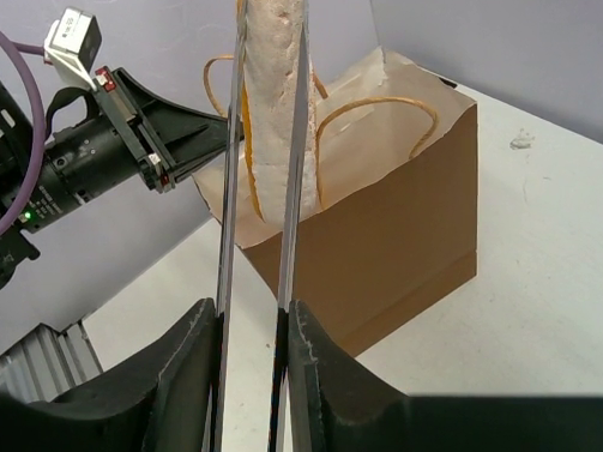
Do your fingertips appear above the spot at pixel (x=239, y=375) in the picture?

Yes.

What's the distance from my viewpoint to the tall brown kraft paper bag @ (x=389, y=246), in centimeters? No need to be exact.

About 42 centimetres.

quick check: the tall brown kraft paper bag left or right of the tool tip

Right.

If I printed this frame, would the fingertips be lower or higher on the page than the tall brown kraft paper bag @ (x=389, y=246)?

Lower.

